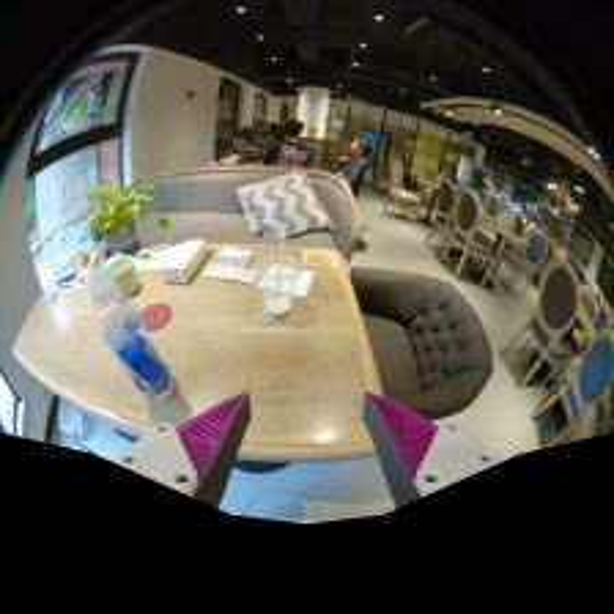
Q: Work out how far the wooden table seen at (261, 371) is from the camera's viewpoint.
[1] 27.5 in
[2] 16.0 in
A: [2] 16.0 in
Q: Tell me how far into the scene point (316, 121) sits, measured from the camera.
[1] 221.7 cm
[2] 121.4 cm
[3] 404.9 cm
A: [3] 404.9 cm
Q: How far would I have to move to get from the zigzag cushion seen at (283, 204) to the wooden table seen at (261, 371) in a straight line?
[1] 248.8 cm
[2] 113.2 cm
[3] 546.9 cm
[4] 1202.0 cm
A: [2] 113.2 cm
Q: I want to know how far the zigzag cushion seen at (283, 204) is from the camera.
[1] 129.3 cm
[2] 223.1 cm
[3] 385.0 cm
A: [1] 129.3 cm
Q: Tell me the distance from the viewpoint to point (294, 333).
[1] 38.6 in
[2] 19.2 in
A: [2] 19.2 in
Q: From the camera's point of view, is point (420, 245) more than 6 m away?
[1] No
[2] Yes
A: [1] No
